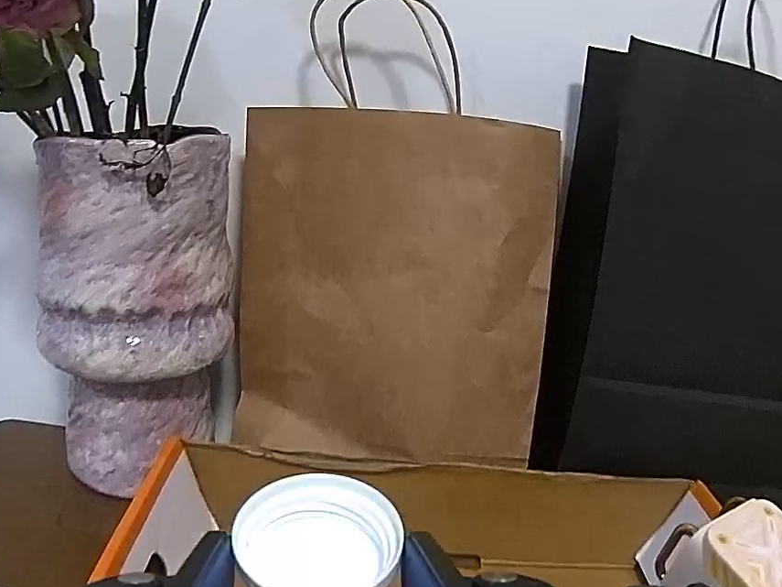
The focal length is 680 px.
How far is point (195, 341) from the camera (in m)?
0.42
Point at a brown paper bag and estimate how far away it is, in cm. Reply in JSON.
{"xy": [397, 238], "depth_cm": 41.9}
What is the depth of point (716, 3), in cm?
37.9
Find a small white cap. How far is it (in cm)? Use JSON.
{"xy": [316, 544], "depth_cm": 15.4}
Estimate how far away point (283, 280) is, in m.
0.45
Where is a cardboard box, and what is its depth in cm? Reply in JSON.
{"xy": [570, 531], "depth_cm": 40.4}
